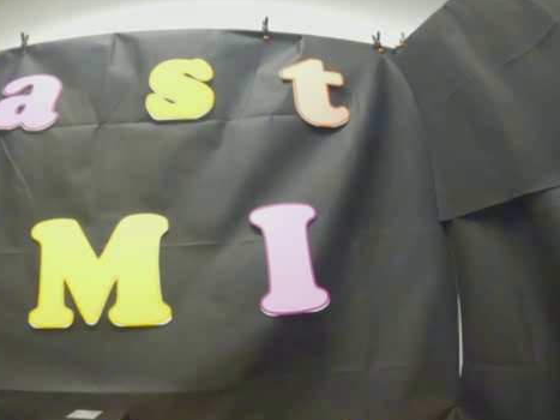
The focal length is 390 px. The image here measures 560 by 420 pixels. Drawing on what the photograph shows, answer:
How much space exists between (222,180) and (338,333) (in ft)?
1.696

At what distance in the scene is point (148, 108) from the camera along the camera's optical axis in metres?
1.018

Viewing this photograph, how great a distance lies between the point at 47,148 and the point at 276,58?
0.756 m

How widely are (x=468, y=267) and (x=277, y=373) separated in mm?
561

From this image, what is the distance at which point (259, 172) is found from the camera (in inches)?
38.99

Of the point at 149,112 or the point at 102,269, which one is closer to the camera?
the point at 102,269

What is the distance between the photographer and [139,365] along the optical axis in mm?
772

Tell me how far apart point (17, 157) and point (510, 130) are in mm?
1253

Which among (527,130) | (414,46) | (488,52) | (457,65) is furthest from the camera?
(414,46)

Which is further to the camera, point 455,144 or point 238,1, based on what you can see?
point 238,1

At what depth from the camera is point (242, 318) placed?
851 millimetres

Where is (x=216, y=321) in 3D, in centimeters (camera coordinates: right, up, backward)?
(-14.5, -28.8, -84.0)

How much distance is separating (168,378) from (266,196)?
560mm

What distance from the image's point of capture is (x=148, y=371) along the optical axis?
77.0 centimetres

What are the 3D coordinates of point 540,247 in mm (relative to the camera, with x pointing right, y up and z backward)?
(553, -57, -678)

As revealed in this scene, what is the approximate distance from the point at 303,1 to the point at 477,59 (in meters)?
0.808

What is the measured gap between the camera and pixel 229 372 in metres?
0.800

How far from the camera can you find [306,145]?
3.447 feet

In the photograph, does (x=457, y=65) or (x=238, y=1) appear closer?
(x=457, y=65)

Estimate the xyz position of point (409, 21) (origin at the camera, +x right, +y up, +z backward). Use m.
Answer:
(0.563, 0.941, -1.400)

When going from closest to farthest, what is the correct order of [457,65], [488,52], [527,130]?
[527,130], [488,52], [457,65]

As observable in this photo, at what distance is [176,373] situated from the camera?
77.9 centimetres

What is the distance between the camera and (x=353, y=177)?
1.008m
